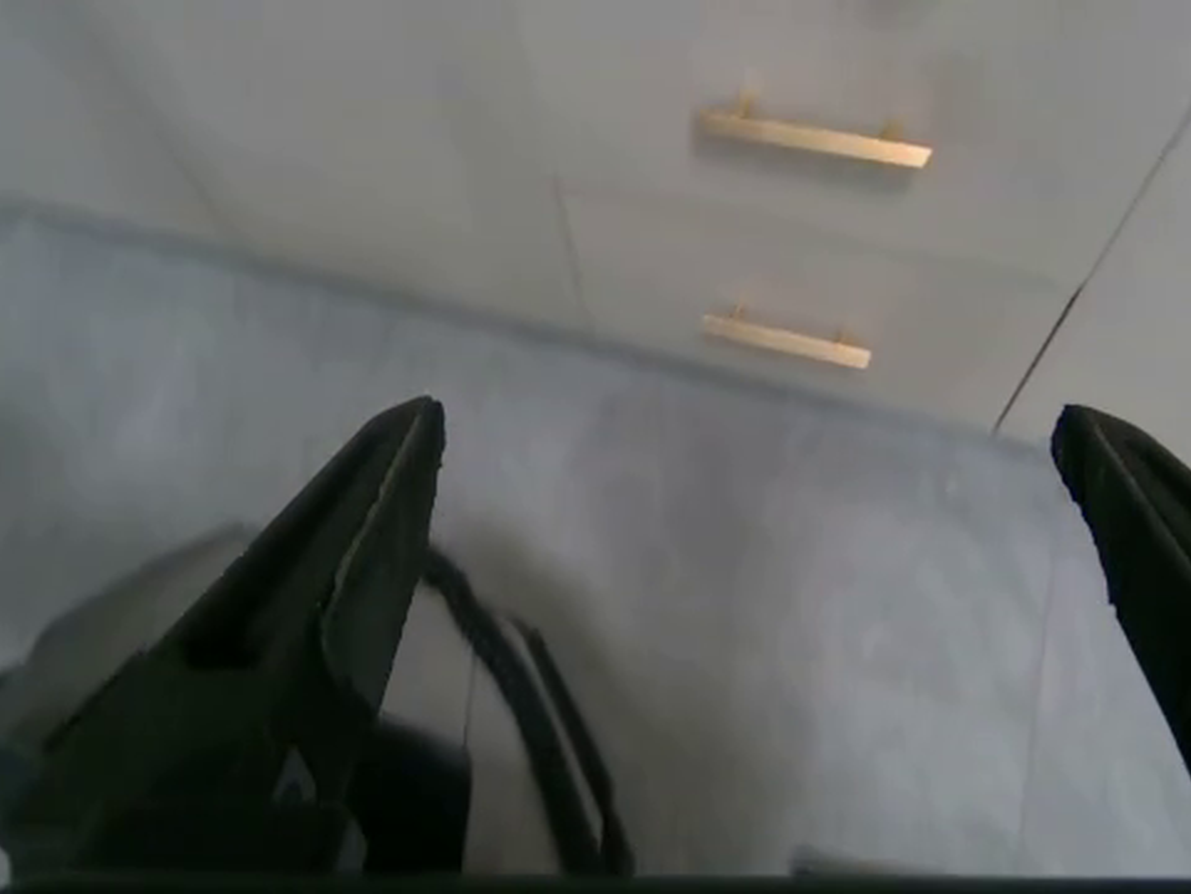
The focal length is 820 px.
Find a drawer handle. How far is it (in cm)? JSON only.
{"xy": [725, 122], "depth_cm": 50.6}
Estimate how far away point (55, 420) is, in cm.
92.4
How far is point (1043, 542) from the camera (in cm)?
80.7
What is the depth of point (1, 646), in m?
0.81
